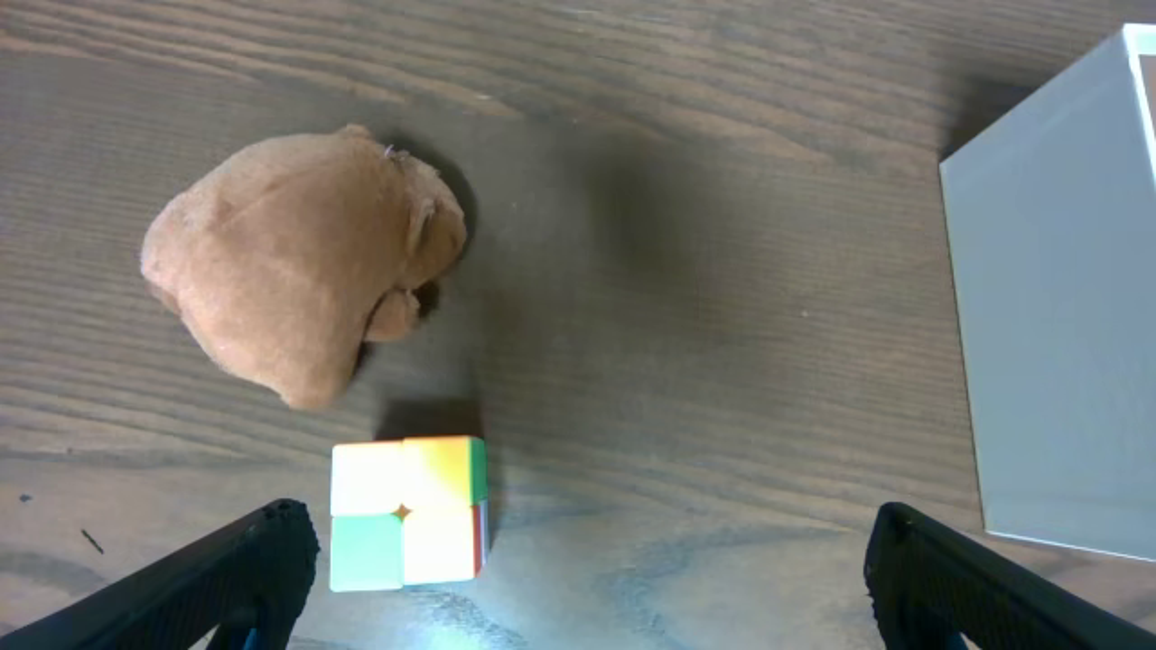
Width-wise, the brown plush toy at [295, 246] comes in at 10 cm.
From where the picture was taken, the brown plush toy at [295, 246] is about 19 cm away.
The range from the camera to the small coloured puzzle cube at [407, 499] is 20 cm.
